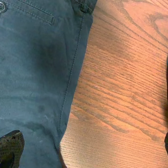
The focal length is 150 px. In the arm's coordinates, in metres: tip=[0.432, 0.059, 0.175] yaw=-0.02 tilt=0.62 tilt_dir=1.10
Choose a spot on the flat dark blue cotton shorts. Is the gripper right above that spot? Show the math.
Flat dark blue cotton shorts: pixel (0, 84)
Going straight down, the gripper lands at: (65, 112)
Offset right in the picture ~ -0.089 m
Offset up in the picture ~ 0.042 m
Picture right, in the arm's axes = (cos(yaw), sin(yaw)) = (cos(-0.02), sin(-0.02)) = (1.000, -0.020)
Picture up, in the arm's axes = (-sin(yaw), cos(yaw)) = (0.020, 1.000)
Move = offset right * picture right + offset up * picture up = -0.089 * (1.000, -0.020) + 0.042 * (0.020, 1.000) = (-0.088, 0.044) m
Target = tip + move = (0.432, 0.059) + (-0.088, 0.044) = (0.344, 0.103) m
Length of the move = sqrt((-0.088)**2 + 0.044**2) = 0.098 m
Lined up (within 0.02 m)? 0.098 >= 0.02, so no
